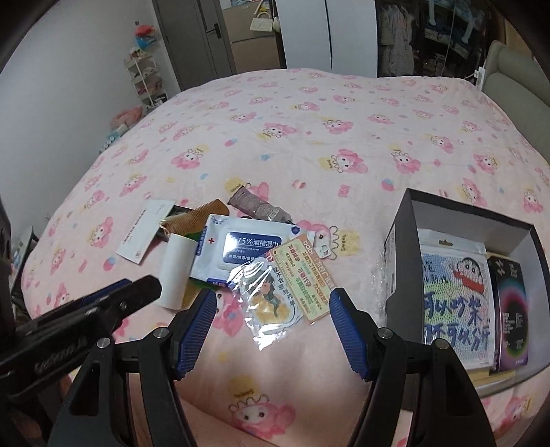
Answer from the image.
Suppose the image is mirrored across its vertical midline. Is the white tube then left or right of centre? Right
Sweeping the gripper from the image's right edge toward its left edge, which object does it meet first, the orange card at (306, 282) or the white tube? The orange card
